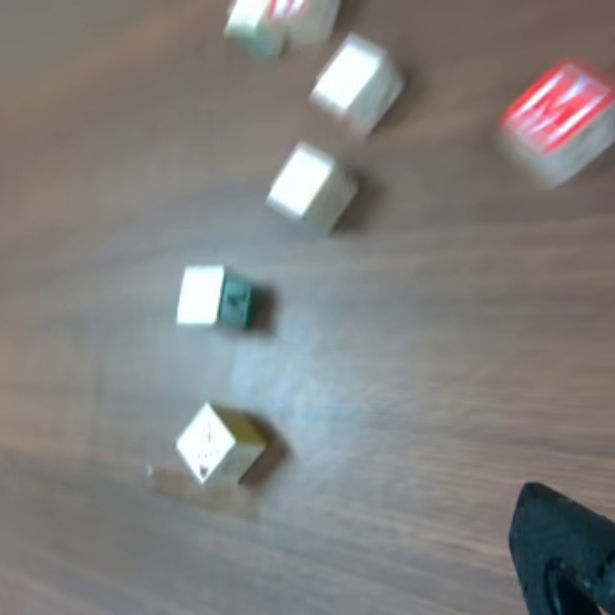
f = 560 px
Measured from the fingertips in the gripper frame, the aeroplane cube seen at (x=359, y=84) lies 0.058 m right, 0.056 m up and 0.244 m forward.
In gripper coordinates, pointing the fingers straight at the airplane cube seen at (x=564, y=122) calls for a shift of 0.127 m right and 0.046 m up.
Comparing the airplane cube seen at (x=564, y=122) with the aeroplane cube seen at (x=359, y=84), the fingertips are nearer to the airplane cube.
